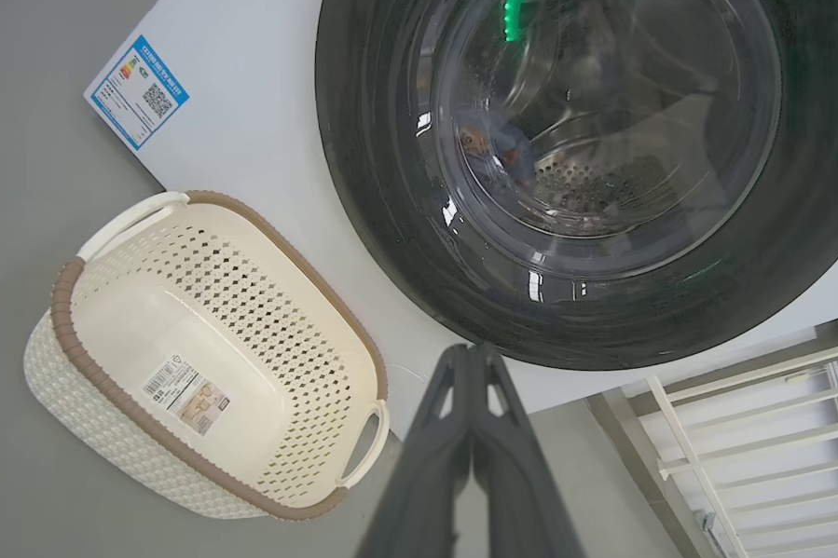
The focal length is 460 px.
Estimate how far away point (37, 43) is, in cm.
45.1
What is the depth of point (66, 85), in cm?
46.5
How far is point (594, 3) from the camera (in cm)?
37.4
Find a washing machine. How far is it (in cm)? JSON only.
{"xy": [260, 137], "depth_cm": 44.8}
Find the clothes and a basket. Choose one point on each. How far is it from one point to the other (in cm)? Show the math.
Clothes: pixel (492, 146), depth ≈ 45.0 cm
Basket: pixel (260, 324), depth ≈ 51.9 cm
Offset in the image plane ≈ 32.2 cm
Depth offset = 51.9 − 45.0 = 6.9 cm
Total distance = √(offset in the image plane² + depth offset²) = √(32.2² + 6.9²) = 32.9 cm
